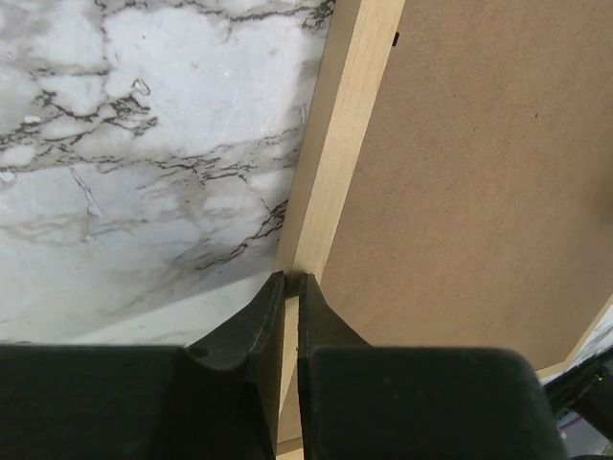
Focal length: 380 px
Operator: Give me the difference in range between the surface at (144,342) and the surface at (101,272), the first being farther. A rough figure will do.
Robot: 2 centimetres.
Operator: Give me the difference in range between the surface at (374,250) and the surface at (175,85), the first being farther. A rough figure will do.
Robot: 7 centimetres.
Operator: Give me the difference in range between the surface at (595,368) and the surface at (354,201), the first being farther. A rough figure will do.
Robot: 30 centimetres.
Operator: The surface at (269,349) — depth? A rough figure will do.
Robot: 9 centimetres.
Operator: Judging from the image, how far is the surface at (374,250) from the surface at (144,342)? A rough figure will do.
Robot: 11 centimetres.
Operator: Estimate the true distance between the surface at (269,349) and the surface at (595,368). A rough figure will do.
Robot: 52 centimetres.
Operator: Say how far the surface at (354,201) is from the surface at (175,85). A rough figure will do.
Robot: 8 centimetres.
